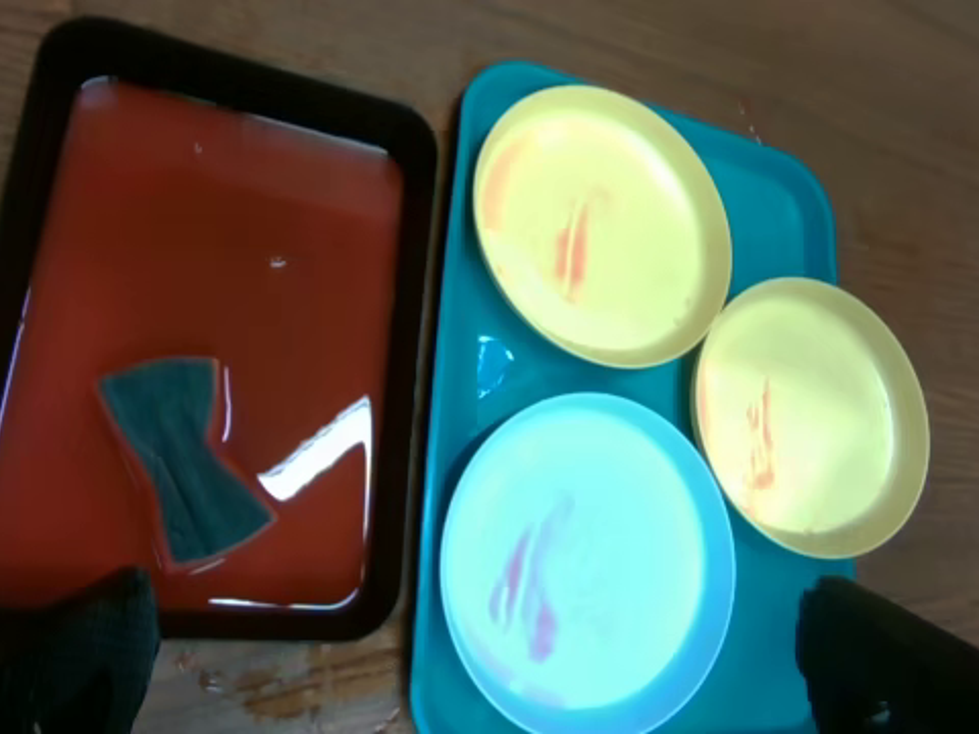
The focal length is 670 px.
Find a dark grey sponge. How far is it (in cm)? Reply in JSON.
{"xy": [186, 453], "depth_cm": 29.1}
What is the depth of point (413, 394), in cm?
35.0
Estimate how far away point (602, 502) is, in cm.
38.9
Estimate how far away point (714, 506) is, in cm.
40.5
